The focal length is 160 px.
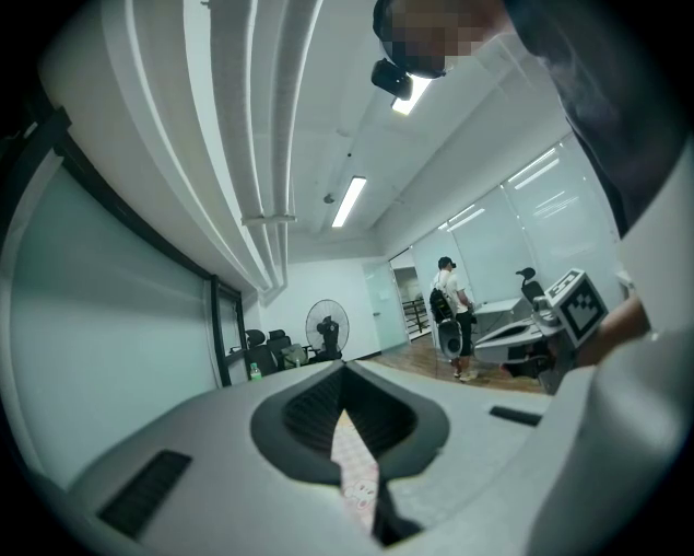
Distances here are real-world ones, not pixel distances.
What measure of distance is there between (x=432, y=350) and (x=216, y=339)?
3.415m

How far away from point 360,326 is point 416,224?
7.749 feet

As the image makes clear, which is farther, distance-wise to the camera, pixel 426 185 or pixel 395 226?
pixel 395 226

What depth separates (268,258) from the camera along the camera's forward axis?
176.9 cm

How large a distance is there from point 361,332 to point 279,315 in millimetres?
1690

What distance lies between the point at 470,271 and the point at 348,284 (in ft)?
7.641

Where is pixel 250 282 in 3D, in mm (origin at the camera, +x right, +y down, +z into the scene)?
(-1161, 59, 1833)

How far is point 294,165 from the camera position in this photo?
73.83 inches

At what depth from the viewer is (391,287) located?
3.867 m

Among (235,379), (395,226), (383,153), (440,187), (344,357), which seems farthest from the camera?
(395,226)

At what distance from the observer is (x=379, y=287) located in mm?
3770

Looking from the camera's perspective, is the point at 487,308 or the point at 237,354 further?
the point at 487,308

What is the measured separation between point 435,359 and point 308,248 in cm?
322.5

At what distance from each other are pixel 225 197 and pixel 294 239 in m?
2.610

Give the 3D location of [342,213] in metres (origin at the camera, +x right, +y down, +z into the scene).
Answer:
(-0.070, -1.007, 2.492)

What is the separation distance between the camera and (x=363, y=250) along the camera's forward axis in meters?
3.887

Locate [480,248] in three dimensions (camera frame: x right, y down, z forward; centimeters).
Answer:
(196.6, -43.0, 202.5)

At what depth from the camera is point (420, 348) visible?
126.61 inches

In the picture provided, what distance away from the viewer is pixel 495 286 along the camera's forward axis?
73.85 inches

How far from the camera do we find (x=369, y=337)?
11.179 ft

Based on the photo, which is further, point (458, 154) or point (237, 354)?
point (458, 154)

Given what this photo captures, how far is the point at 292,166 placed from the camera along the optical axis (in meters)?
1.881

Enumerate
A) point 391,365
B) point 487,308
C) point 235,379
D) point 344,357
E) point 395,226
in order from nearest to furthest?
point 235,379
point 487,308
point 391,365
point 344,357
point 395,226
